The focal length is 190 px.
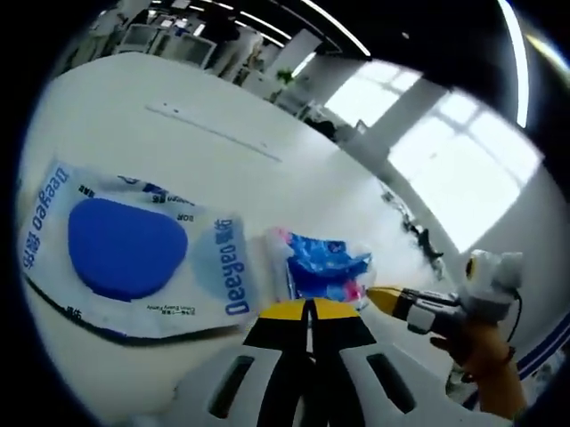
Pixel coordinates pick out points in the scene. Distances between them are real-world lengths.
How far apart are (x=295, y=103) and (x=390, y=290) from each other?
127.43 inches

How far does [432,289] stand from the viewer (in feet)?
1.675

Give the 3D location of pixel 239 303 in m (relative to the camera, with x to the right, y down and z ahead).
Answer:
(-0.044, 0.057, 0.113)

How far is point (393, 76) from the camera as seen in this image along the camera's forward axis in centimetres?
241.7

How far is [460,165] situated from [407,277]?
212.9cm

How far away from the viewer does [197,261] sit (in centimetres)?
12.3

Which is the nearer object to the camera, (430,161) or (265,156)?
(265,156)

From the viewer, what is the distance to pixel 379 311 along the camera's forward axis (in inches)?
9.59

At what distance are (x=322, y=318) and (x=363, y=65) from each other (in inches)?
183.81

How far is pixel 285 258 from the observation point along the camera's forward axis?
168 mm

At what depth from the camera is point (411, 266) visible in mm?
487

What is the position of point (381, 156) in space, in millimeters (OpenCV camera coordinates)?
(646, -525, 1427)

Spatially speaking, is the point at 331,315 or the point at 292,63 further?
the point at 292,63

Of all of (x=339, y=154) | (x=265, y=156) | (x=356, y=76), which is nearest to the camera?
(x=265, y=156)

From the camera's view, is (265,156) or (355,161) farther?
(355,161)

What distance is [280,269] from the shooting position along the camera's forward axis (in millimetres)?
166

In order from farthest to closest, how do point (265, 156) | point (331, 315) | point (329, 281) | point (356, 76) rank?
1. point (356, 76)
2. point (265, 156)
3. point (329, 281)
4. point (331, 315)

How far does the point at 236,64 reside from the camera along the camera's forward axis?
1682 millimetres

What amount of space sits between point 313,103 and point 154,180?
3238mm

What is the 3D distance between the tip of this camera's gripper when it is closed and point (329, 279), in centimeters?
6.4

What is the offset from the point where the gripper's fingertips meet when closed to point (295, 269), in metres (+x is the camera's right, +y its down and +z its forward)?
(-0.006, -0.005, 0.043)

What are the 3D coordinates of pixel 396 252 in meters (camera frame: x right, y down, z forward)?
(0.255, 0.091, 0.472)

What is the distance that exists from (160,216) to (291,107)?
3225 mm

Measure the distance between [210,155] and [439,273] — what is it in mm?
1026

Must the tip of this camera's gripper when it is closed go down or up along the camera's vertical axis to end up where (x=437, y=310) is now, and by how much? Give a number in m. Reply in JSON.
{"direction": "down", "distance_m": 0.043}

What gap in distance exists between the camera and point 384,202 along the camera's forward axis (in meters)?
0.814

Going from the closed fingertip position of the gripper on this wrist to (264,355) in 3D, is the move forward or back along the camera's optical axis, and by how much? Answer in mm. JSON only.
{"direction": "back", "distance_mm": 67}
